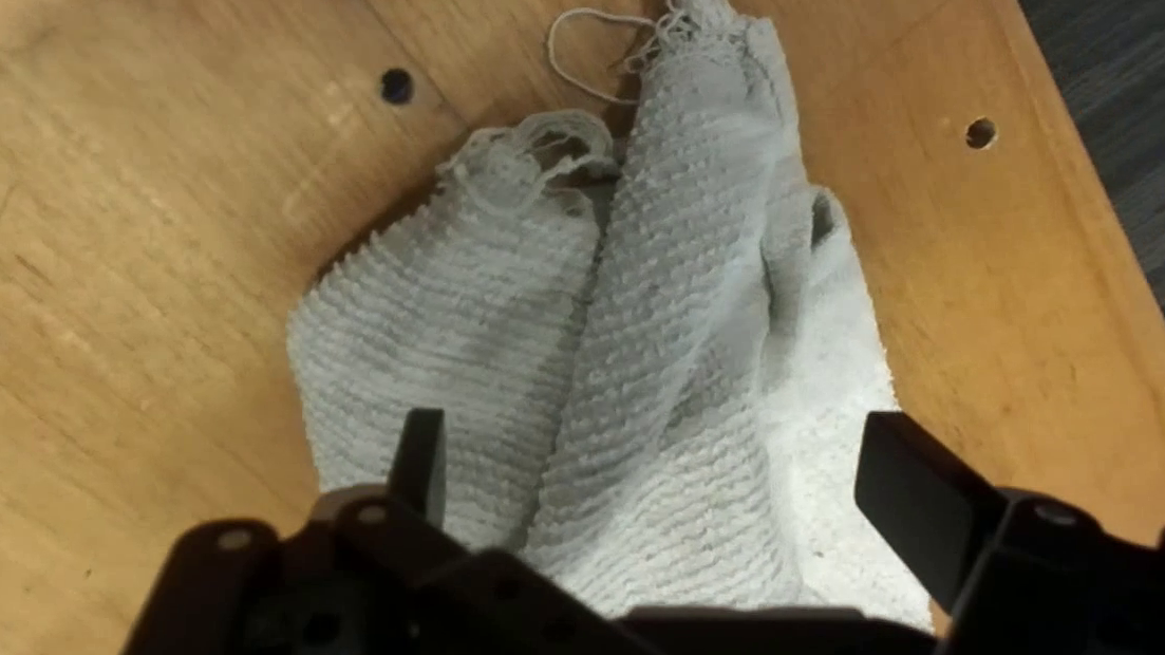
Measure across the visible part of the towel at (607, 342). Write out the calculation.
Physical size ≈ 16.7 cm
Edge pixels: (304, 420), (863, 278)
Apparent size = sqrt((863 - 304)^2 + (420 - 278)^2) = 577 px
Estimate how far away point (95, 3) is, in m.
0.192
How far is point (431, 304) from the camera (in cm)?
19.5
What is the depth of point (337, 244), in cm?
22.3
